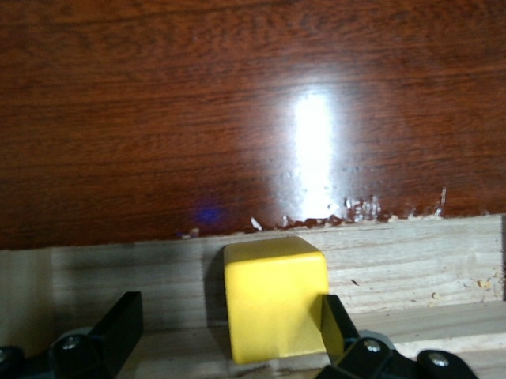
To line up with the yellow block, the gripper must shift right.
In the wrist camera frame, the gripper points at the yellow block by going up.
